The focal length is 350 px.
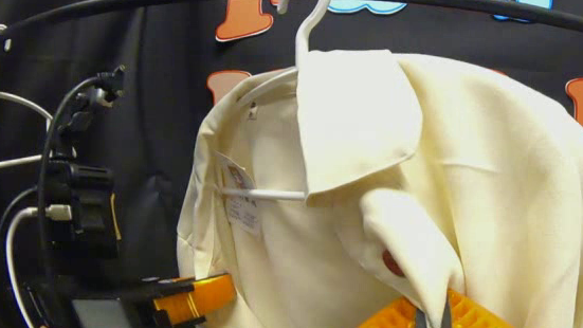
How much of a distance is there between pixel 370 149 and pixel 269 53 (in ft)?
2.65

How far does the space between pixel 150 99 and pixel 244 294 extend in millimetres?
909

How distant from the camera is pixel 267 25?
0.89 m

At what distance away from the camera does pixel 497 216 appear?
0.464 ft

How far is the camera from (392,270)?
0.14 m

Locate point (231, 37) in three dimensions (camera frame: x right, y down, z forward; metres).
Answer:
(-0.206, -0.403, 0.932)

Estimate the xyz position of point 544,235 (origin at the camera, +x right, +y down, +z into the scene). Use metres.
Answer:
(0.110, 0.041, 0.118)

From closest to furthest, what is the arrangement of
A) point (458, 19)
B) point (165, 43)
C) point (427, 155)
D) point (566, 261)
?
point (566, 261), point (427, 155), point (458, 19), point (165, 43)

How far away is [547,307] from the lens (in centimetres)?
10.6

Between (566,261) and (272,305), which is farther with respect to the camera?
(272,305)

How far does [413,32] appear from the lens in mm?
760

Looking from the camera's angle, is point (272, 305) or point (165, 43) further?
point (165, 43)

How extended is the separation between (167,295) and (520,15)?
0.41m

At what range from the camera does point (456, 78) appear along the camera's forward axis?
0.16 m

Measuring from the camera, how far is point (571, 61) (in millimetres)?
598

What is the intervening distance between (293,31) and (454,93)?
79.8 cm

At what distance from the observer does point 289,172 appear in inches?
11.70

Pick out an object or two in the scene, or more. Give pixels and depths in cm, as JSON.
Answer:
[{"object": "black rail", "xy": [490, 4], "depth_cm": 22.9}]
